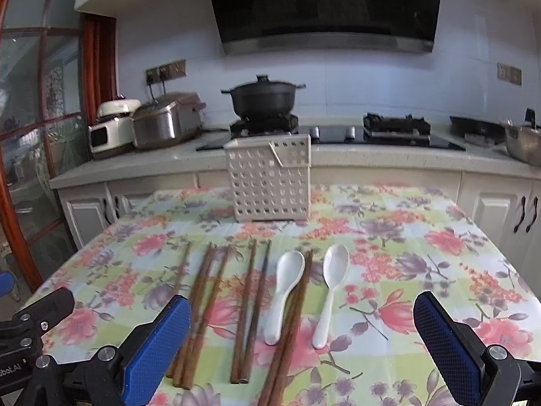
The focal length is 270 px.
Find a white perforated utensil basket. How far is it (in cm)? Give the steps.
Position in the image: (269, 168)
Edge pixels: (230, 179), (309, 176)
Apparent span = sqrt((309 - 230)^2 + (179 - 176)^2) = 79 px
Physical span ≈ 14.0 cm
Distance from the camera = focal length * physical span / apparent span = 270 * 14.0 / 79 = 47.8 cm
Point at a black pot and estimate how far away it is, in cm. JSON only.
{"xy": [264, 98], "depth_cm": 78.0}
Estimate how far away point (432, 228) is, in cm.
44.9
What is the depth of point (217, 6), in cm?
75.8
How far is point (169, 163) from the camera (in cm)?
66.6
